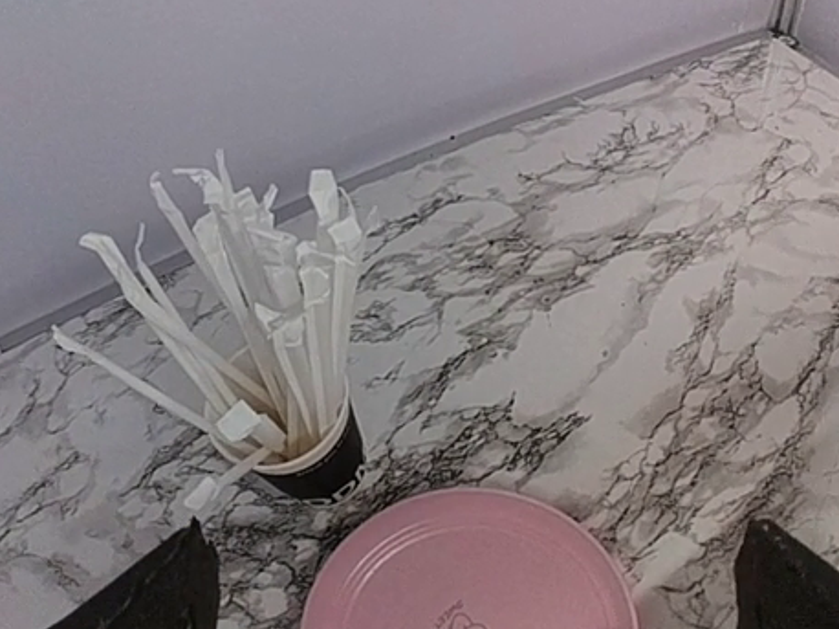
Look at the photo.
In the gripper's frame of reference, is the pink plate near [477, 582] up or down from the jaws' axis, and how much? 25.0 cm down
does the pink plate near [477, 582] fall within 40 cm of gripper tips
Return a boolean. true
